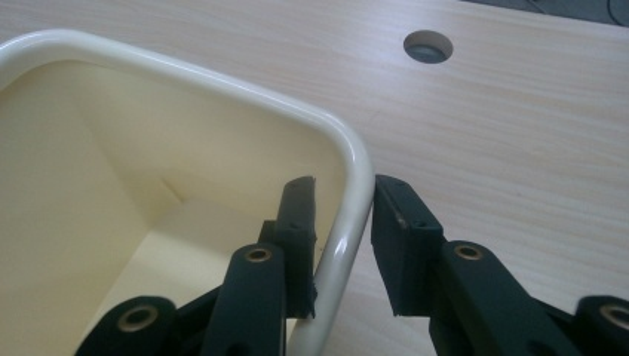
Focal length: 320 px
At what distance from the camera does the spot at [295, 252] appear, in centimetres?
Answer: Close to 7.3 centimetres.
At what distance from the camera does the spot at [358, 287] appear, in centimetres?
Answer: Close to 22.3 centimetres.
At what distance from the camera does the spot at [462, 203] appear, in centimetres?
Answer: Close to 24.8 centimetres.
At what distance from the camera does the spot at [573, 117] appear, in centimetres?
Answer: Close to 28.2 centimetres.
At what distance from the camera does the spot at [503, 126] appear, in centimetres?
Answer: Close to 28.0 centimetres.
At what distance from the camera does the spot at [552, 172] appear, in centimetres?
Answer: Close to 25.7 centimetres.
